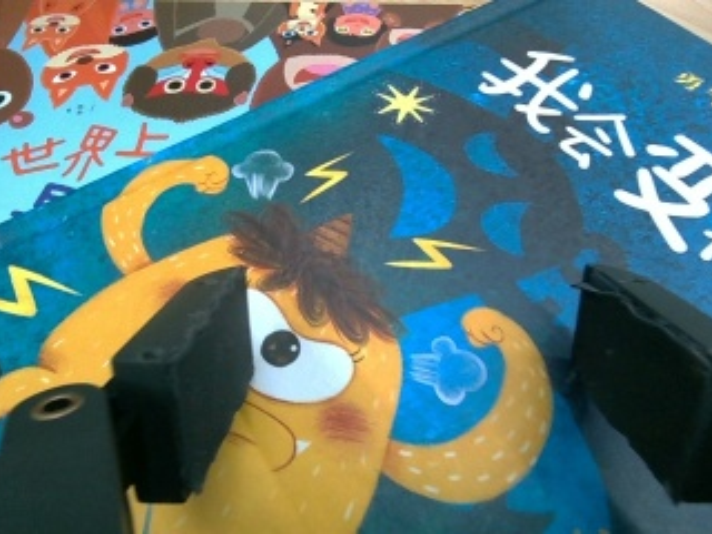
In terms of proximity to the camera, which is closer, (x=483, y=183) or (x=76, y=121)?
(x=483, y=183)

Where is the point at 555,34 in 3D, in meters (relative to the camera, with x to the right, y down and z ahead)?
(0.067, -0.078, 0.159)

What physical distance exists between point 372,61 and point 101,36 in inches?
4.16

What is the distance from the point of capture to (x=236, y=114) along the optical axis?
15.8cm

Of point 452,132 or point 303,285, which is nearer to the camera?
point 303,285

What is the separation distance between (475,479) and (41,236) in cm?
12.0

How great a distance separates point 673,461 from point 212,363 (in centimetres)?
6.6

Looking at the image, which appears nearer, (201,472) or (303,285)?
(201,472)

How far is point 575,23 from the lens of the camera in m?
0.162

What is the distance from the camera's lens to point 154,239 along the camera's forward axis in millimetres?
124

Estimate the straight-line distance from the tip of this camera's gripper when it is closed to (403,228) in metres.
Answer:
0.019

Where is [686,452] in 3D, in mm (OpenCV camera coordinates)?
(43, 24, 61)

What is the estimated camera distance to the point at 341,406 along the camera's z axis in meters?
0.100

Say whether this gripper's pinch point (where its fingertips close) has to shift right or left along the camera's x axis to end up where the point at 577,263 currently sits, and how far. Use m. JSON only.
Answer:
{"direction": "right", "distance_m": 0.041}

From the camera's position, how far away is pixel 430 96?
0.479 ft

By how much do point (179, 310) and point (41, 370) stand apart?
5.4 centimetres

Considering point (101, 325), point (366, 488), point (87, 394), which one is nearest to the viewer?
point (87, 394)

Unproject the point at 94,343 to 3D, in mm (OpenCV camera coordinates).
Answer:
(-59, 17, 110)

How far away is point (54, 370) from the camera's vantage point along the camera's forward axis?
0.108m

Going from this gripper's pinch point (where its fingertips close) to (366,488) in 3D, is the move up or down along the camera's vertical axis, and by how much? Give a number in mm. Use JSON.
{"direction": "down", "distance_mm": 36}

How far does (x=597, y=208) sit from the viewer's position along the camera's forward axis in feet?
0.402

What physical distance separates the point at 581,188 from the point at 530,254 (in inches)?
1.06

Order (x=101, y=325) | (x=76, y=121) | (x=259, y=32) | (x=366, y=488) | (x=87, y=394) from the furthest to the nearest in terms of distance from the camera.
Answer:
(x=259, y=32) > (x=76, y=121) > (x=101, y=325) > (x=366, y=488) > (x=87, y=394)

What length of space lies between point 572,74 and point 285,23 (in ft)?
0.344

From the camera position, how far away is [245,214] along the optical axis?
0.415 feet

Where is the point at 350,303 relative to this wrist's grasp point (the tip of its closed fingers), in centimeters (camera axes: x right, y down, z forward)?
(-1.4, 0.2, 0.0)

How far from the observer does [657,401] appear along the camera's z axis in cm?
6.6
